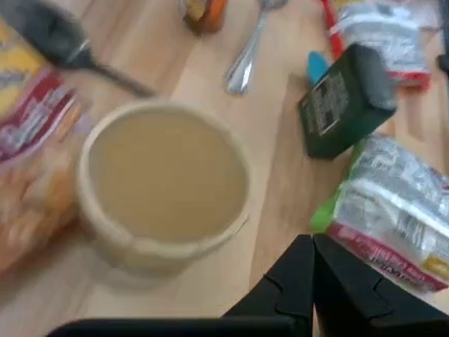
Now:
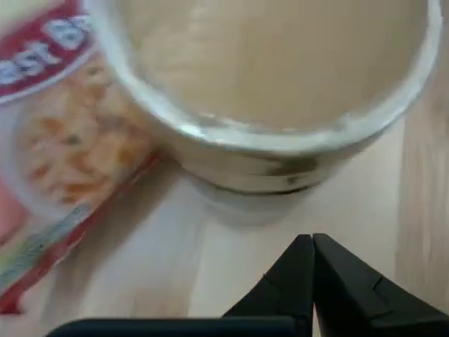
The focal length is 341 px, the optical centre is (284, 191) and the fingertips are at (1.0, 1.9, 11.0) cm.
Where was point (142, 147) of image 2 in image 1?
[54, 221]
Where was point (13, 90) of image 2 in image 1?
out of view
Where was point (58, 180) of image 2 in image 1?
out of view
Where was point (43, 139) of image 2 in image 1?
out of view
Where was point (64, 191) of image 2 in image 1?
out of view
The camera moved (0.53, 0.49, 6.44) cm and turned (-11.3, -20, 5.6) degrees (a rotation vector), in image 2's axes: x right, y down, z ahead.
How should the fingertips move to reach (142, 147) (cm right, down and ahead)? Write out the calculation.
Match in image 1: (54, 221)
Lens distortion: small
Without the rotation = (54, 221) rotated by (11.3, 20, -5.6) degrees = (200, 167)
Disparity in x = 200 − 142 = 58 px
Pixels from centre = 200 − 284 = -84 px
Depth = (focal length × move right − pixels from centre × move ahead) ÷ disparity = (341 × 0.53 − (-84) × 6.44) ÷ 58 = (180.73 − (-540.96)) ÷ 58 = 721.69 ÷ 58 = 12.4 cm
Right of the camera = (x − centre x) × depth ÷ focal length = (142 − 284) × 12.4 ÷ 341 = -5.2 cm
Down from the camera = (y − centre y) × depth ÷ focal length = (147 − 191) × 12.4 ÷ 341 = -1.6 cm
Offset = (right, down, depth) − fingertips = (-5.2, -1.6, 12.4) − (1.0, 1.9, 11.0) = (-6.2, -3.5, 1.4) cm
Would closing now pinch that exact spot? no
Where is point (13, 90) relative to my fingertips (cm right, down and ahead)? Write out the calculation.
Match in image 1: out of view, so can't triangulate
Depth ≈ 10.4 cm
Right of the camera = (x − centre x) × depth ÷ focal length = (13 − 284) × 10.4 ÷ 341 = -8.3 cm
Down from the camera = (y − centre y) × depth ÷ focal length = (90 − 191) × 10.4 ÷ 341 = -3.1 cm
Offset = (right, down, depth) − fingertips = (-8.3, -3.1, 10.4) − (1.0, 1.9, 11.0) = (-9.3, -5.0, -0.6) cm
Would closing now pinch that exact spot? no
